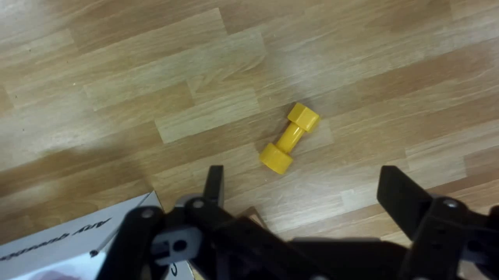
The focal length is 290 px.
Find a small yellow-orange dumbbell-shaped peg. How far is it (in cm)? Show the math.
Pixel: (276, 158)
Endpoints: (269, 167), (309, 109)
Size in pixels = sqrt((309 - 269)^2 + (167 - 109)^2) = 70 px
True size ≈ 6.8 cm
Distance from the camera = focal length * true size / size in pixels = 290 * 6.8 / 70 = 28.2 cm
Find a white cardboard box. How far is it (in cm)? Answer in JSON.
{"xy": [47, 256], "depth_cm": 22.6}
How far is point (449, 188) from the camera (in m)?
0.315
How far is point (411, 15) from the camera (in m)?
0.278
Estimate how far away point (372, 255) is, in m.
0.089
